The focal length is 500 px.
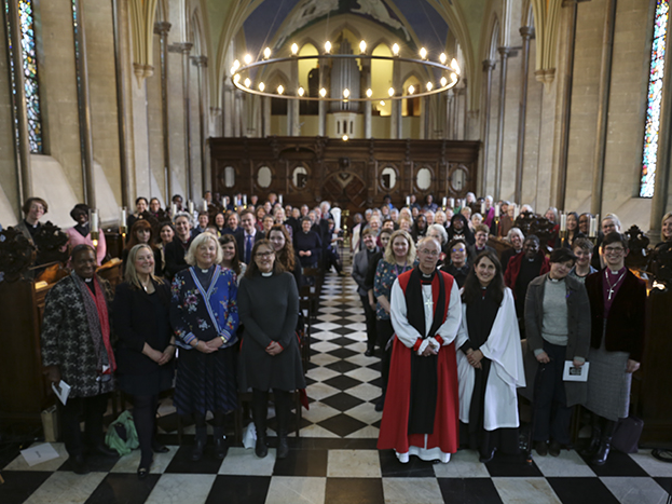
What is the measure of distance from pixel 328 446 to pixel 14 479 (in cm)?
223

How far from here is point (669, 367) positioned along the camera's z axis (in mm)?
3927

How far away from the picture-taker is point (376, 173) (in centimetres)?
2014

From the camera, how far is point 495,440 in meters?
3.83

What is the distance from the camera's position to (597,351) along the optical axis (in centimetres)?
380

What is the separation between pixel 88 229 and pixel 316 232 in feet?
13.5

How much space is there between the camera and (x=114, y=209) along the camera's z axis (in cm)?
1095

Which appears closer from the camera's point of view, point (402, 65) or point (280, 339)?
point (280, 339)

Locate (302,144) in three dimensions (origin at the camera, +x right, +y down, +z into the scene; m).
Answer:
(-1.33, -4.32, 19.94)

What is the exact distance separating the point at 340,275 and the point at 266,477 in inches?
314

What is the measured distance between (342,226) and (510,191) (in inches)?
258

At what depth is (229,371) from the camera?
3815 mm

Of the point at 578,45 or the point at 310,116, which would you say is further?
the point at 310,116

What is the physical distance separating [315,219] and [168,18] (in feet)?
32.5

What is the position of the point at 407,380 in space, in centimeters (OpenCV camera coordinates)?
(52, 93, 361)

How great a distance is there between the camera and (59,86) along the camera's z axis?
9.18m

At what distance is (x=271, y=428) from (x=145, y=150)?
10.1 metres

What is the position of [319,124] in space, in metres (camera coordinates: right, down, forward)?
(-0.92, -7.34, 28.71)

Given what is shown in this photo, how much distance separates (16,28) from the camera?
715 cm

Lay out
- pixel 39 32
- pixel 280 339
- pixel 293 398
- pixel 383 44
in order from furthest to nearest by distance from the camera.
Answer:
1. pixel 383 44
2. pixel 39 32
3. pixel 293 398
4. pixel 280 339

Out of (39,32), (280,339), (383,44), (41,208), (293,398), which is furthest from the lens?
(383,44)

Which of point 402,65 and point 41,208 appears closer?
point 41,208

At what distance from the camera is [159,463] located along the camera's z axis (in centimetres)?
373
